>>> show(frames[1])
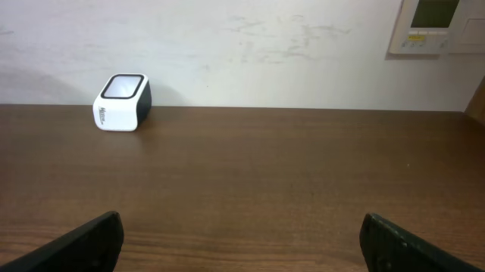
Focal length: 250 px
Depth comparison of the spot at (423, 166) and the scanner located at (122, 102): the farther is the scanner located at (122, 102).
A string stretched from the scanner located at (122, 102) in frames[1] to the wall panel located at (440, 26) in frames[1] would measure 70.3 cm.
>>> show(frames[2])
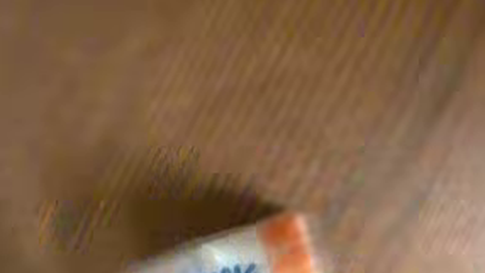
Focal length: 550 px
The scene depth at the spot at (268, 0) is 16.7 cm.
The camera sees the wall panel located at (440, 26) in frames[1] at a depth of 53.9 cm.
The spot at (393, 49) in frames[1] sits 56.4 cm from the camera.
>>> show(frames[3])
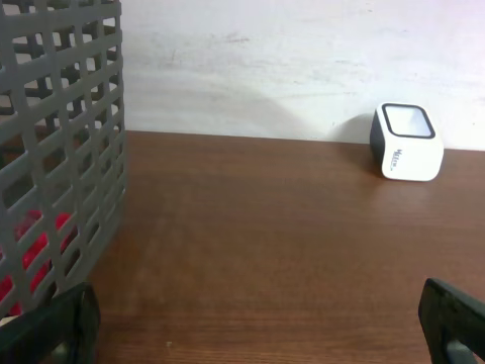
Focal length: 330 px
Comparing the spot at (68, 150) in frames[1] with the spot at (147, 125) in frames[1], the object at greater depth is the spot at (147, 125) in frames[1].
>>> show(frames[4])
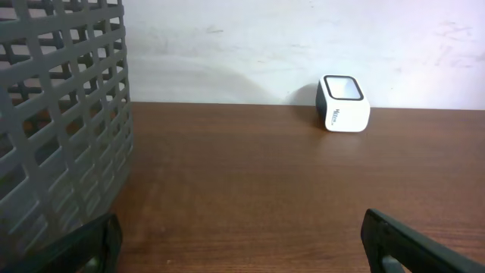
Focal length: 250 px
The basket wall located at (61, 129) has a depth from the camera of 18.6 cm.
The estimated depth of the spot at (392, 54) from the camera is 58.1 cm.
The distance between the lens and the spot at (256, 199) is 34.0 cm.
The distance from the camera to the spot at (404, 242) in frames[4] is 7.2 cm.
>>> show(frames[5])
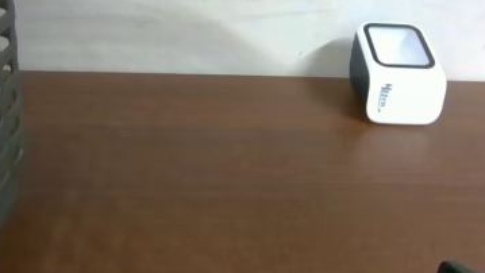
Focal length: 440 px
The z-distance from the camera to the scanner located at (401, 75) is 50.2 cm.
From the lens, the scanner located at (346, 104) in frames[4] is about 49.3 cm away.
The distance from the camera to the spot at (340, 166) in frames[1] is 41.6 cm.
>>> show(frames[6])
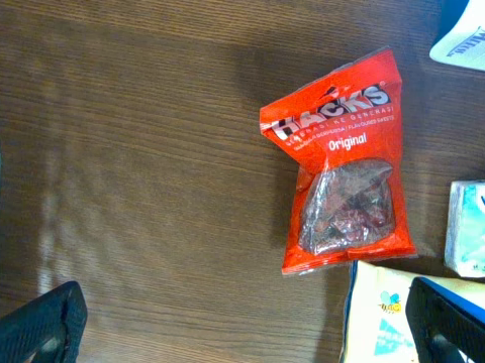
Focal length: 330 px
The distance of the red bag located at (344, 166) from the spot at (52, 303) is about 19.1 cm.
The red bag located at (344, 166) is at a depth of 22.6 cm.
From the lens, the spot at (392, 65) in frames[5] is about 51.1 cm away.
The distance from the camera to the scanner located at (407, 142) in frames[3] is 47.5 cm.
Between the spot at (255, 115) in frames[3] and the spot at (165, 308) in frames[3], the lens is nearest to the spot at (165, 308) in frames[3].
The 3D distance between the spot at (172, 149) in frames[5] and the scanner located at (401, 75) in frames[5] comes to 27.0 cm.
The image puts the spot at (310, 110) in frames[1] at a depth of 62.0 cm.
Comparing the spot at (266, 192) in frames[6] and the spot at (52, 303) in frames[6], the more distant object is the spot at (266, 192) in frames[6].
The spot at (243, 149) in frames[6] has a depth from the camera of 28.2 cm.
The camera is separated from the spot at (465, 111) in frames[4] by 65.4 cm.
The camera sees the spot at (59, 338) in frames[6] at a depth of 8.3 cm.
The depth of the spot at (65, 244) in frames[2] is 16.6 cm.
